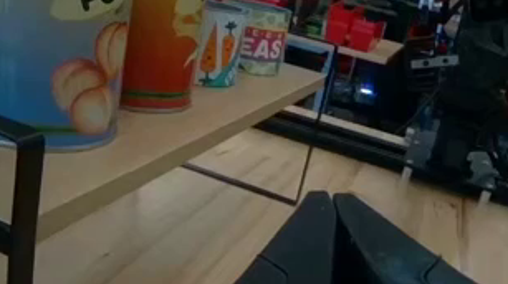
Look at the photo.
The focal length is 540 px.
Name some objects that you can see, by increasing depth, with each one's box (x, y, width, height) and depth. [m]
carrot can: [195, 0, 53, 88]; 0.391 m
red plastic bin: [347, 18, 35, 33]; 2.474 m
red plastic bin: [324, 2, 37, 43]; 2.499 m

